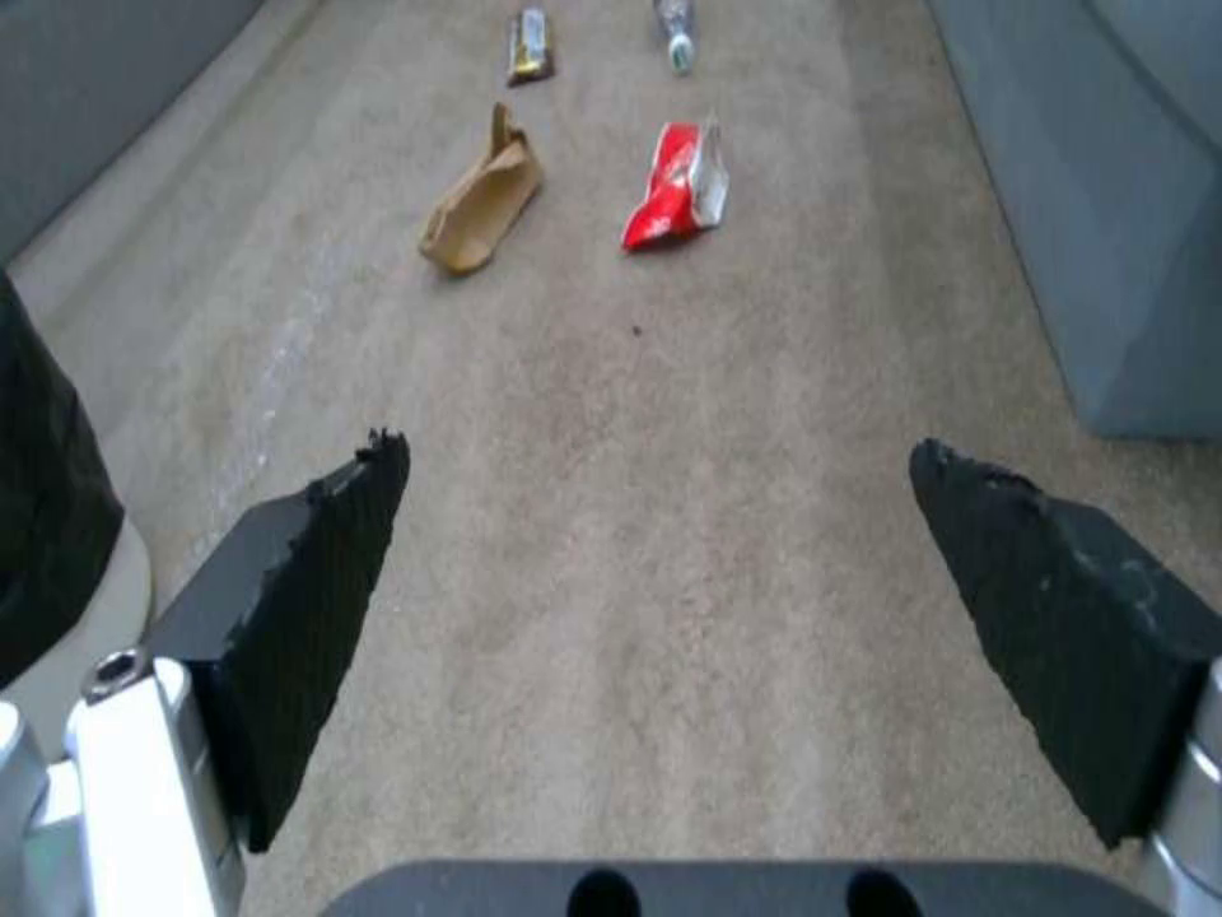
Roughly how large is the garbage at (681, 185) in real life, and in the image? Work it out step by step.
True size ≈ 8.5 cm
Edges: (650, 174), (724, 202)
Size in pixels = √((724 − 650)² + (202 − 174)²) = 79 px
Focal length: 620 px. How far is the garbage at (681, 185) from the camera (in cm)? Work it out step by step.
Distance from the camera = focal length × true size ÷ size in pixels = 620 × 8.5 ÷ 79 = 66.7 cm
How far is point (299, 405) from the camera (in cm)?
61.4
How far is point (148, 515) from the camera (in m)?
0.565
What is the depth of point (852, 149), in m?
0.707
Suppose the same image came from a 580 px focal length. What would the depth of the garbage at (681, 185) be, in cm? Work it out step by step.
Distance from the camera = focal length × true size ÷ size in pixels = 580 × 8.5 ÷ 79 = 62.4 cm
